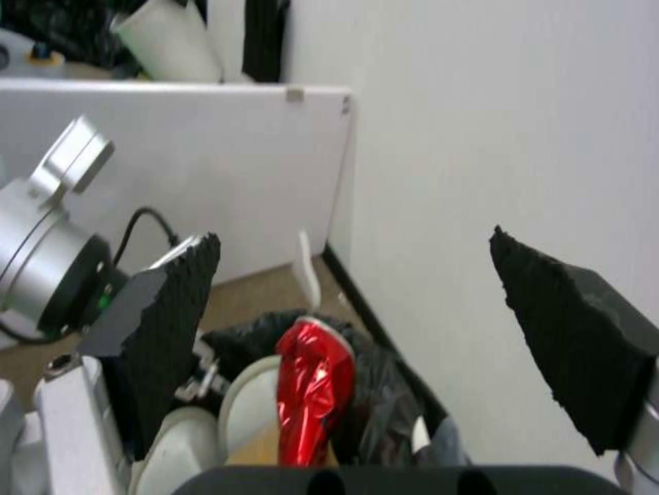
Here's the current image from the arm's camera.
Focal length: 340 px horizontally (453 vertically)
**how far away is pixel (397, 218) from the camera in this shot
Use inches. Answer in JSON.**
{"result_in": 30.6}

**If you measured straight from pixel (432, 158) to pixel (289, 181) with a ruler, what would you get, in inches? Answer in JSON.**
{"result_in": 14.0}

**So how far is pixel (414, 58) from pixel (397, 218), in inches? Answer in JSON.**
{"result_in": 10.1}

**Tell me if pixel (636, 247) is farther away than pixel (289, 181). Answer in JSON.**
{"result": false}

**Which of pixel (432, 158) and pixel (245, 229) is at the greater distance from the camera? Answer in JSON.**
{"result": "pixel (245, 229)"}

